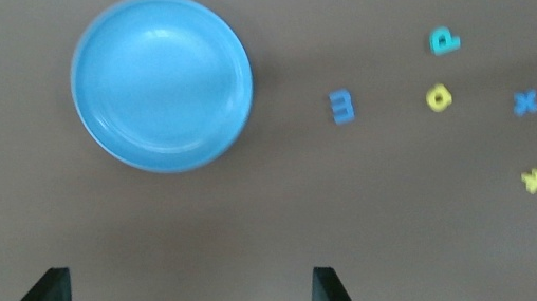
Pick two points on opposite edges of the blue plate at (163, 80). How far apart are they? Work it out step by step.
Physical size ≈ 19.8 cm
Edges: (72, 83), (252, 83)
Size in the image = 252 - 72 = 180 px
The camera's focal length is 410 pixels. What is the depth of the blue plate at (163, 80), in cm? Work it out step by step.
Depth = focal length * physical size / size in the image = 410 * 19.8 / 180 = 45.1 cm
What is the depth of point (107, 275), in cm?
55.2
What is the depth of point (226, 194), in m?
0.52
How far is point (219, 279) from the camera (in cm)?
55.7
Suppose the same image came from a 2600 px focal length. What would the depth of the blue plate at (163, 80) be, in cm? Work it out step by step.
Depth = focal length * physical size / size in the image = 2600 * 19.8 / 180 = 286.0 cm
